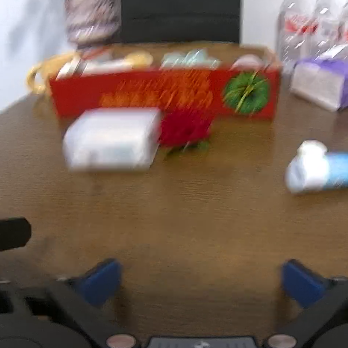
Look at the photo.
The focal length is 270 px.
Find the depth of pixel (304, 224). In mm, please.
It's roughly 182 mm from the lens.

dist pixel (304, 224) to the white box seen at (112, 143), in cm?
Around 17.3 cm.

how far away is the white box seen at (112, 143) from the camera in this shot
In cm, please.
The depth is 24.0 cm.

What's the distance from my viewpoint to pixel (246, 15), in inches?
It's about 21.4 in away.

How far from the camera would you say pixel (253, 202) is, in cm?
It's about 20.7 cm away.

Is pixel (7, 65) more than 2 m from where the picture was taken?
no

